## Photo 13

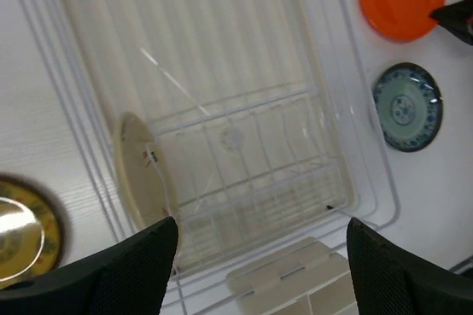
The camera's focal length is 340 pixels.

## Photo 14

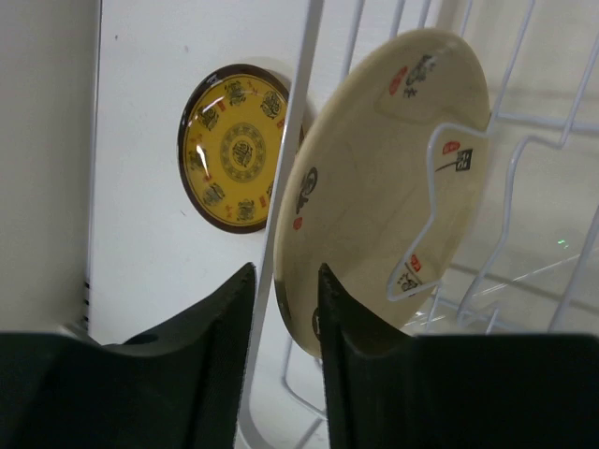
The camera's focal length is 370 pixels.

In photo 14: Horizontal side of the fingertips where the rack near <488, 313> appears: right
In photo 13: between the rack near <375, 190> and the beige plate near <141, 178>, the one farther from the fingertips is the rack.
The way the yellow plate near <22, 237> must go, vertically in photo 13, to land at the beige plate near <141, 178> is up.
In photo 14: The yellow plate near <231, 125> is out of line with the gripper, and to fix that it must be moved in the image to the right.
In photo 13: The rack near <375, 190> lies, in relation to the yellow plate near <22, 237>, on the right side of it in the image.
